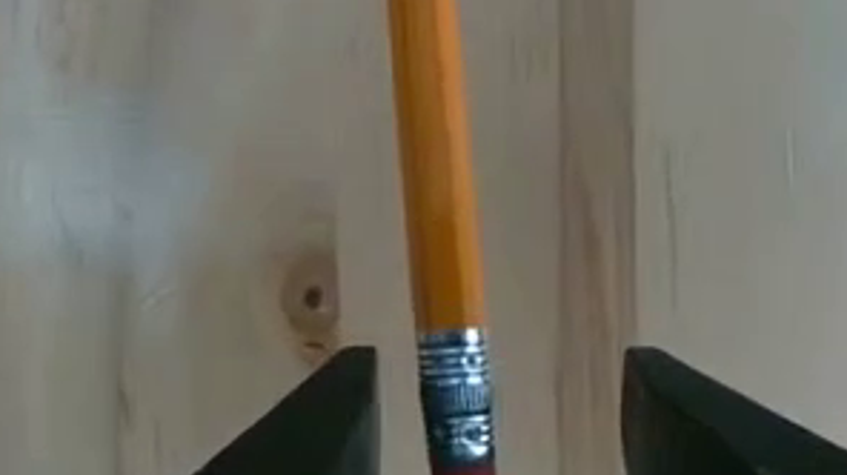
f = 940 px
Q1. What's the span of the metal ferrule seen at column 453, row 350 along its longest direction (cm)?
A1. 1.3

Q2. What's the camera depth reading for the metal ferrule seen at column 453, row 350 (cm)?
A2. 8.9

